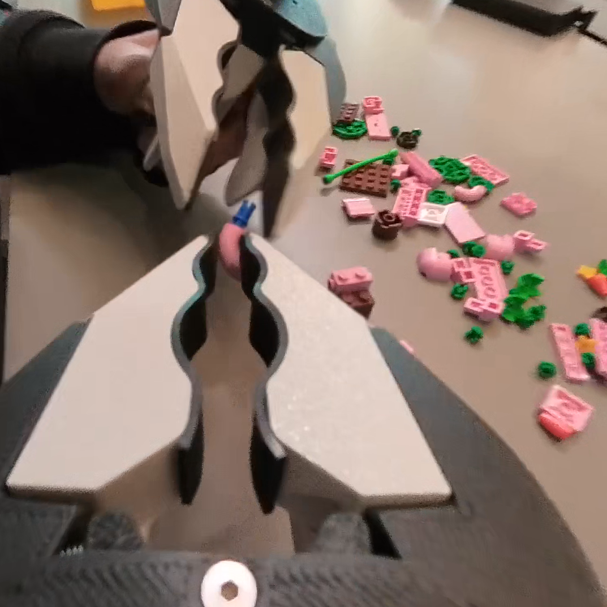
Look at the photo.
### distance from camera to the blue pin at column 244, row 214? (Unit: centimeters) Format: JSON
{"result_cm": 14.9}

### What's the distance from my viewpoint to the surface at column 146, row 591? (Unit: centimeters) Format: JSON
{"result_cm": 4.9}

### From this vantage point, how far off is the surface at column 184, row 164? (Unit: centimeters) Format: JSON
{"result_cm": 13.6}

### How much distance separates the camera from the surface at column 450, row 363? (Unit: centimeters) Format: JSON
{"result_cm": 24.0}

### Does the surface at column 13, row 348 or the surface at column 495, row 182 sit farther from the camera? Format: JSON
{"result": "surface at column 495, row 182"}

### distance from camera to the surface at column 477, row 16? (Unit: centimeters) Format: JSON
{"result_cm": 54.0}

### From this vantage point, how far off is the surface at column 567, row 512? (Unit: centimeters) Format: JSON
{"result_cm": 20.4}

